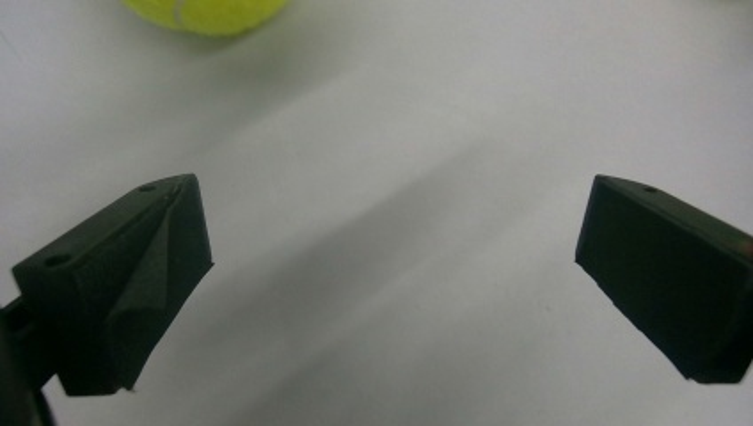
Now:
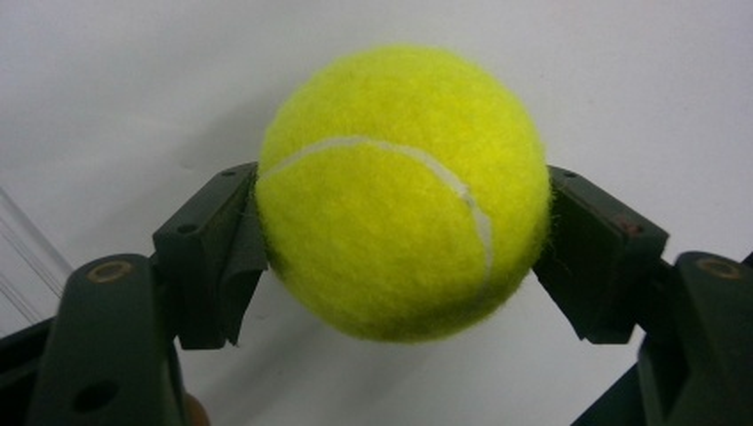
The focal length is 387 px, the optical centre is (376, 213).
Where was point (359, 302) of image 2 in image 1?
moved
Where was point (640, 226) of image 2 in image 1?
on the gripper
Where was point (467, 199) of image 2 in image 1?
out of view
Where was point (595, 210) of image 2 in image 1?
on the gripper
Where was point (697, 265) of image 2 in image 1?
on the gripper
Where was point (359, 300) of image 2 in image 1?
moved
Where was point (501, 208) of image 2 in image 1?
out of view
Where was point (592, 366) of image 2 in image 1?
out of view
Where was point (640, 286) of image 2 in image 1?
on the gripper
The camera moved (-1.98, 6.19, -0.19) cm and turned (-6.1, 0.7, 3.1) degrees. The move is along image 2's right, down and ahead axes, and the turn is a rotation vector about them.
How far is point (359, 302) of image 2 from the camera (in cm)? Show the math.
In image 1: it moved, so can't triangulate
Estimated depth ≈ 6.5 cm
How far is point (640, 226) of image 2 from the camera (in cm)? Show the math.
In image 1: it moves with the camera, so can't triangulate
Estimated depth ≈ 6.2 cm
